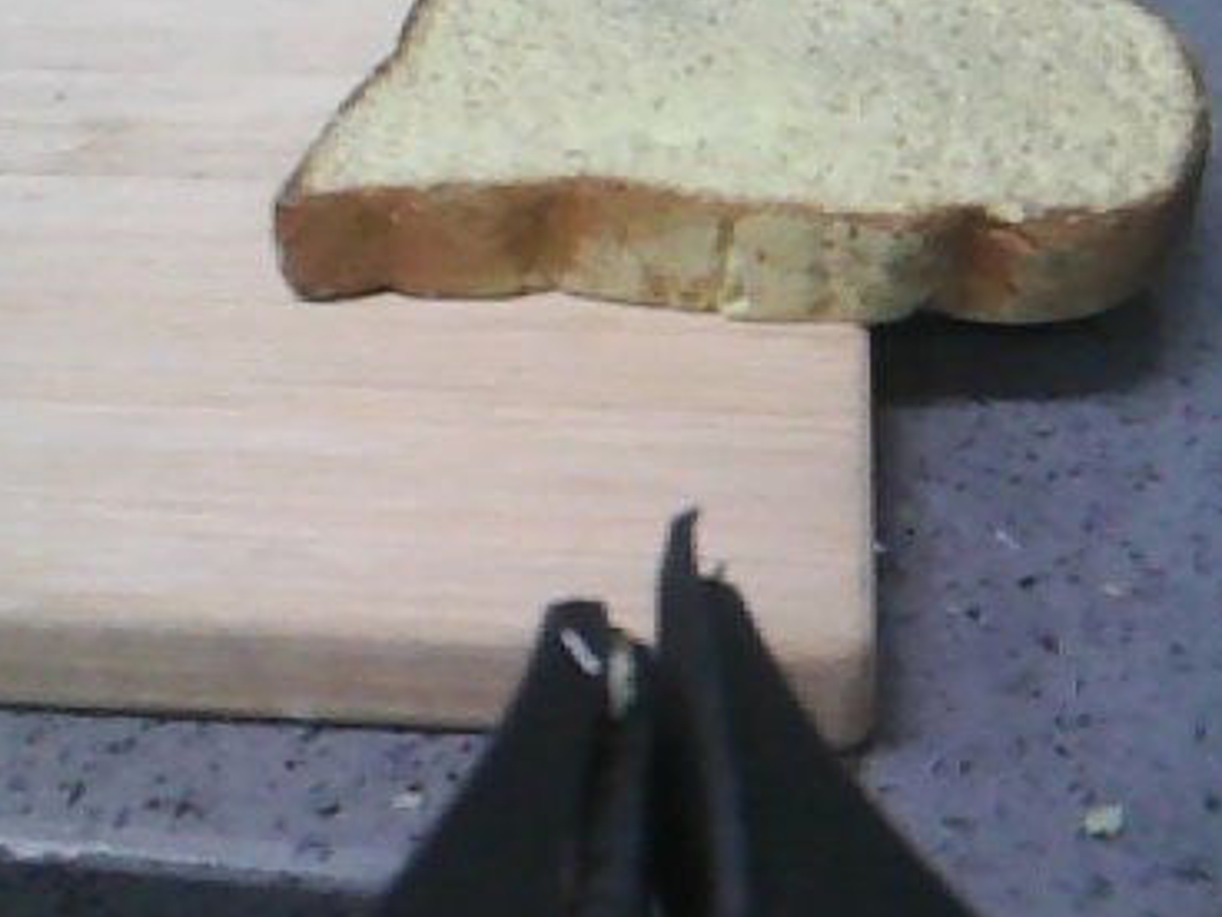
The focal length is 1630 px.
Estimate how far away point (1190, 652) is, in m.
0.206
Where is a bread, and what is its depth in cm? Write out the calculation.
Position in the image: (742, 127)
Opposite edges: (341, 110), (1203, 150)
Span in pixels = sqrt((1203 - 341)^2 + (150 - 110)^2) = 863 px
Physical span ≈ 13.9 cm
Distance = focal length * physical span / span in pixels = 1630 * 13.9 / 863 = 26.3 cm
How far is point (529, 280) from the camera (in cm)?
25.3
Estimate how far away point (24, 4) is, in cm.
36.9
